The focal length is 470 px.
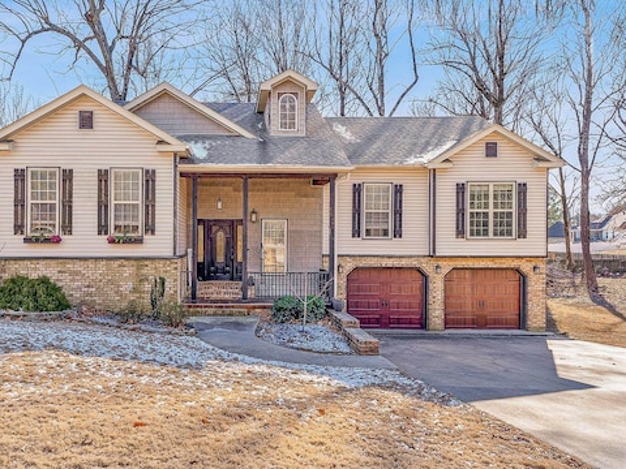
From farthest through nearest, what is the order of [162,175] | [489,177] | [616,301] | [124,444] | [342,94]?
1. [342,94]
2. [616,301]
3. [489,177]
4. [162,175]
5. [124,444]

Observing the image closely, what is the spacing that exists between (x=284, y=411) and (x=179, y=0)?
2392 centimetres

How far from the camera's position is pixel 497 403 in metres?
7.59

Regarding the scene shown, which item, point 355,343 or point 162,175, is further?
point 162,175

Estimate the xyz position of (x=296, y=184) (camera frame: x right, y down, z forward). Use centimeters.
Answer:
(-61, -181, 1684)

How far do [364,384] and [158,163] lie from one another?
8.54 meters

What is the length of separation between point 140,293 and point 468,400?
889cm

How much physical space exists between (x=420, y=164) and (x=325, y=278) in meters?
4.90

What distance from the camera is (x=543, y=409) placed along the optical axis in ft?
24.3

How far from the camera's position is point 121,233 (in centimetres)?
1258

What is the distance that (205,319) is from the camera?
12.3 metres

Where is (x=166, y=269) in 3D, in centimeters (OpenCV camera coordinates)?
(-411, 96, 1273)

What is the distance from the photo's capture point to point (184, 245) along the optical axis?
49.8 ft

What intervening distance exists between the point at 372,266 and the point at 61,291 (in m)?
9.65

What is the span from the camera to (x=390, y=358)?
1120 cm

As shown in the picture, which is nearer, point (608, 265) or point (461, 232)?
point (461, 232)

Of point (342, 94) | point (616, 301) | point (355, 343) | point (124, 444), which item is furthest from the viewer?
point (342, 94)

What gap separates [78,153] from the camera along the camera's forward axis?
12.5m

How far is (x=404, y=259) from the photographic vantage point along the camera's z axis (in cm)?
1610

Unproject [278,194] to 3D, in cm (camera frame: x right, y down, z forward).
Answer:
(-127, -143, 1673)

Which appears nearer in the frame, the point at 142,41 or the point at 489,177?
the point at 489,177

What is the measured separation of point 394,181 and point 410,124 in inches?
154

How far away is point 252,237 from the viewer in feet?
54.6
